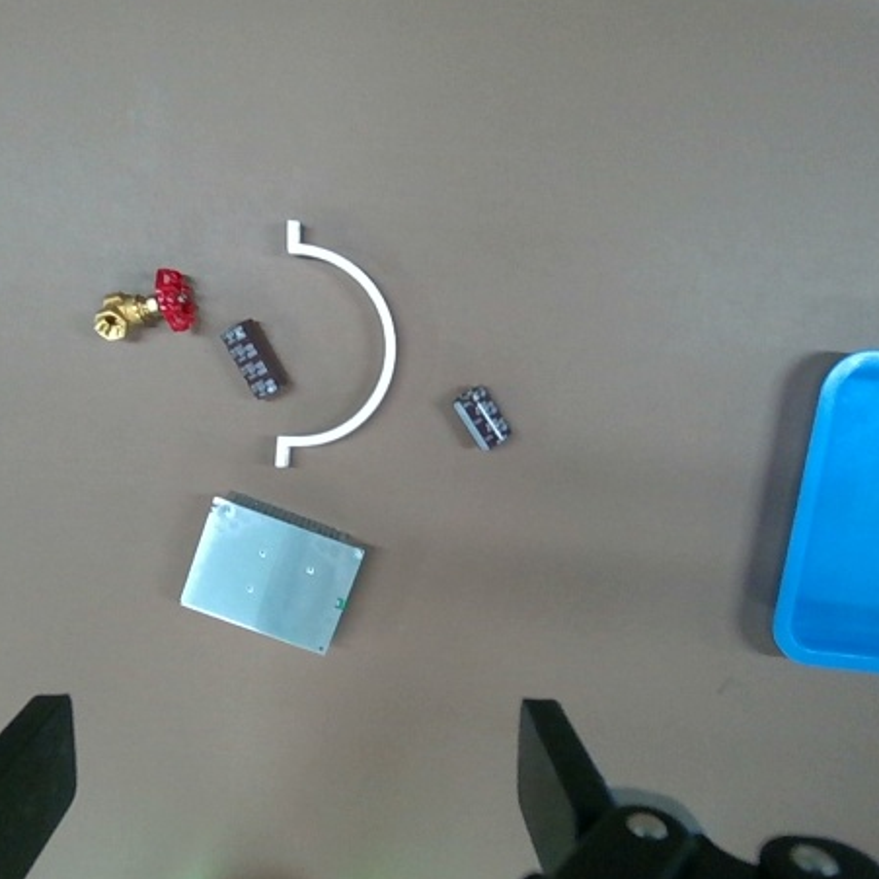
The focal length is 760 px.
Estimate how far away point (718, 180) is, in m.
0.599
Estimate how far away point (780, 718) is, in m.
0.668
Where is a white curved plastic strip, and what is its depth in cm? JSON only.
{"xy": [295, 246], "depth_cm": 59.7}
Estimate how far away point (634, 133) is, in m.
0.595
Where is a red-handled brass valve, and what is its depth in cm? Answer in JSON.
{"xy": [127, 310], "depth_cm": 60.1}
